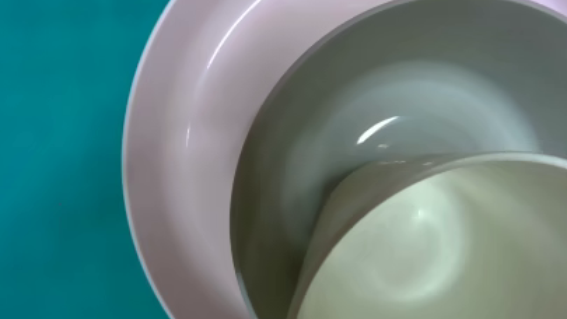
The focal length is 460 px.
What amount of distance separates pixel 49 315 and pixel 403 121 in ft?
0.490

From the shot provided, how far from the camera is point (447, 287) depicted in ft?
0.497

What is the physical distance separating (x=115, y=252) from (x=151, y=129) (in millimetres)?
54

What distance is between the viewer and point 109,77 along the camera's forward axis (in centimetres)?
16.7

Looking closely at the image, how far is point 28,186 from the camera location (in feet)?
0.563

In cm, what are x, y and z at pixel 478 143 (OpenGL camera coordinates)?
(6.8, 0.6, -15.4)

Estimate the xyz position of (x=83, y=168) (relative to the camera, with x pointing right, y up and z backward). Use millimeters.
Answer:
(-71, -4, -170)

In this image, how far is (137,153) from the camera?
14.8cm

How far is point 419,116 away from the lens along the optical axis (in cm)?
15.5

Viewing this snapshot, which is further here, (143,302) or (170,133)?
(143,302)

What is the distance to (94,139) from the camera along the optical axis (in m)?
0.169

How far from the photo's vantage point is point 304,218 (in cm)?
15.4

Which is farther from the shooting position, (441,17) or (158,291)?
(158,291)

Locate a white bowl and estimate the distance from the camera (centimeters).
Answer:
[429,93], 15.2 centimeters

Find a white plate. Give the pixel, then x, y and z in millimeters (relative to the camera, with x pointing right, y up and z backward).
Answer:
(184, 121), at (-32, 12, -153)

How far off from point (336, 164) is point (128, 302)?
0.311ft

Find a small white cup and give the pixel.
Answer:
(499, 302)

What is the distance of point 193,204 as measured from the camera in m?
0.158

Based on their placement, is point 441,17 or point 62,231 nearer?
point 441,17

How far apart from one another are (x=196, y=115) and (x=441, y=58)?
0.267ft
